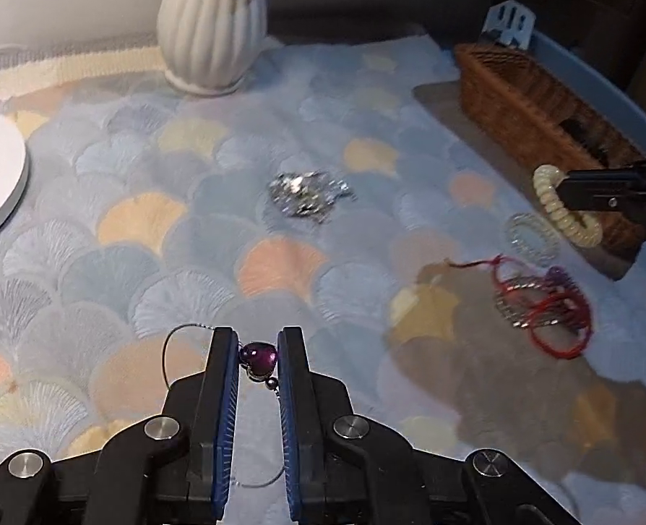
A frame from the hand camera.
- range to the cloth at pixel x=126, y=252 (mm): 245
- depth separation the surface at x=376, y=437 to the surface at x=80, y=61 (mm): 248
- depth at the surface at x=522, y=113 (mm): 382
